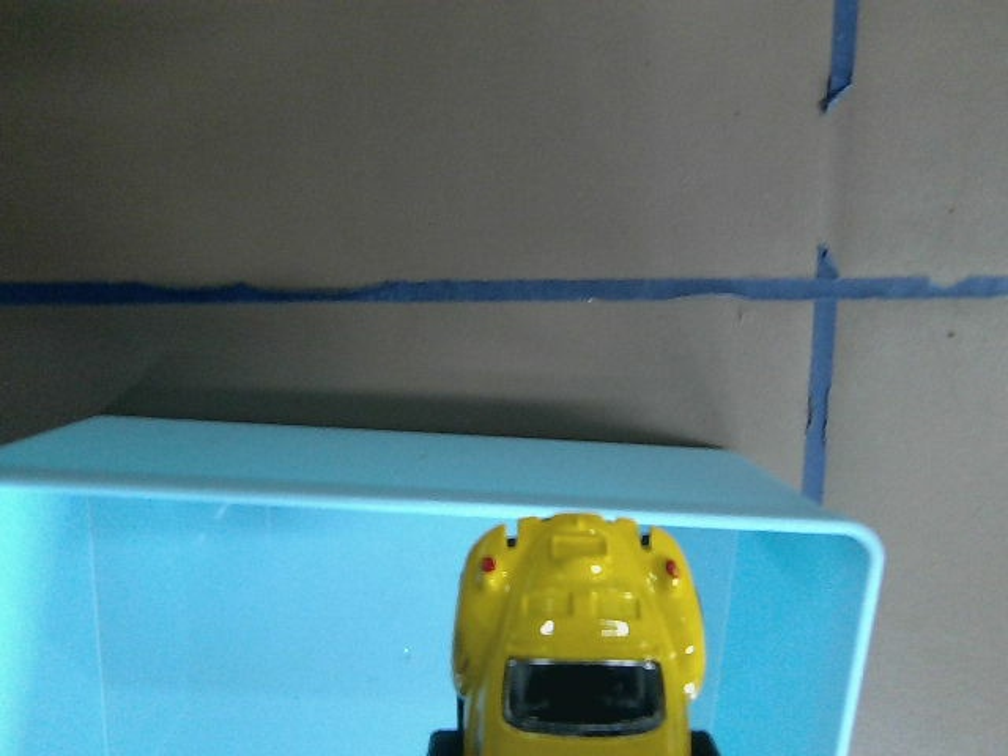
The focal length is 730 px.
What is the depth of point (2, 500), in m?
0.272
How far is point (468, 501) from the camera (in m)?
0.234
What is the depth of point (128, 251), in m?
0.315
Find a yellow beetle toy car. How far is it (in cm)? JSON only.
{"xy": [578, 646], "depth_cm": 12.4}
